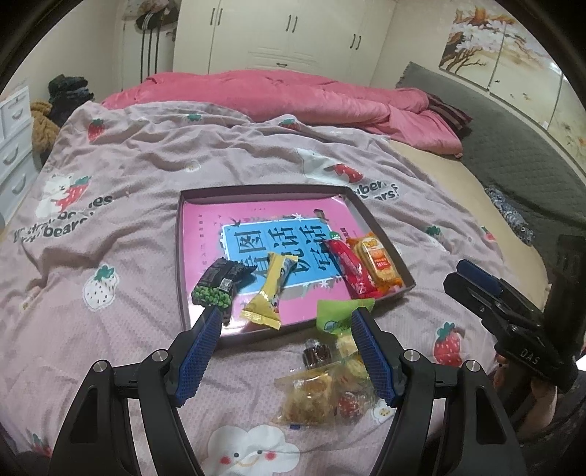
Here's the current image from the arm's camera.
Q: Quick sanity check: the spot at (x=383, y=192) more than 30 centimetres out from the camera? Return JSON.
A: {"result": true}
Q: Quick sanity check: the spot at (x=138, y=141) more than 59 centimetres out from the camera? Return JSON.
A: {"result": false}
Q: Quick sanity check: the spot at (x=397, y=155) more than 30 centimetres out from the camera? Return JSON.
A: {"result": true}
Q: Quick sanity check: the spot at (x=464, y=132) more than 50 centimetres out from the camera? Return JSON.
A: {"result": true}
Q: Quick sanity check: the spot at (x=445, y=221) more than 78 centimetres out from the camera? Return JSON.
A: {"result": false}
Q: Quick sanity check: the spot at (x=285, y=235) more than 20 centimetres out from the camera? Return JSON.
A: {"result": true}
